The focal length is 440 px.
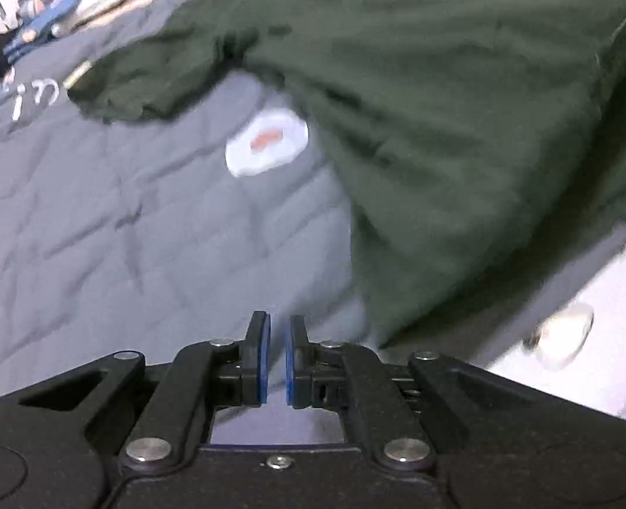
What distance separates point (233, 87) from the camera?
418 mm

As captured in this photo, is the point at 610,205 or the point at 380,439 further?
the point at 610,205

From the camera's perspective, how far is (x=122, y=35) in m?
0.634

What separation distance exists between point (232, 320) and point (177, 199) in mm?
127

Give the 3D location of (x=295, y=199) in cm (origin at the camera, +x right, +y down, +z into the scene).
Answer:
(-1.2, -3.7, 30.0)

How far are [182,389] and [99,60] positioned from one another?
532mm

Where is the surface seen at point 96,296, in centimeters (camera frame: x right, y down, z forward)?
(-15.1, 3.2, 28.3)

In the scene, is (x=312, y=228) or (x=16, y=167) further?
(x=16, y=167)

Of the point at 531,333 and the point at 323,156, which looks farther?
the point at 323,156

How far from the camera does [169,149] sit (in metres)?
0.374

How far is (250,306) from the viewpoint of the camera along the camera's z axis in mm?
254

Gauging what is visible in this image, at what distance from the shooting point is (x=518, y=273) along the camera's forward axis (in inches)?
10.16

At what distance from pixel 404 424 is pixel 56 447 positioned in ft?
0.188

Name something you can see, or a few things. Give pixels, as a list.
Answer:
- shirt [472, 93]

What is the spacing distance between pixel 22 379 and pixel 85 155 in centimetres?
25.0

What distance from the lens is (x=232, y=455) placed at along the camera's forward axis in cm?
6.2

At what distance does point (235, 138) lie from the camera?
0.360 m

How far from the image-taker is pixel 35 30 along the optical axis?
79.9 centimetres
